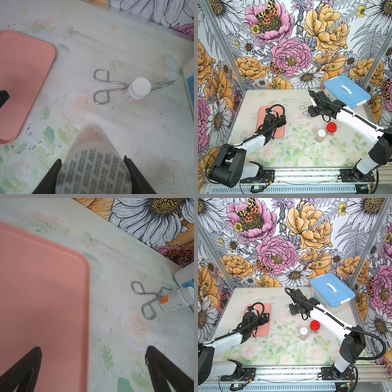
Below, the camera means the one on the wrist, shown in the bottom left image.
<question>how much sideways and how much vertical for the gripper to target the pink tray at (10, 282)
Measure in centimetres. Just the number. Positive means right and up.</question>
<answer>[-13.4, +2.3]</answer>
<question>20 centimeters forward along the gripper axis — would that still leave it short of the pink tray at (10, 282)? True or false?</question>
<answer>false</answer>
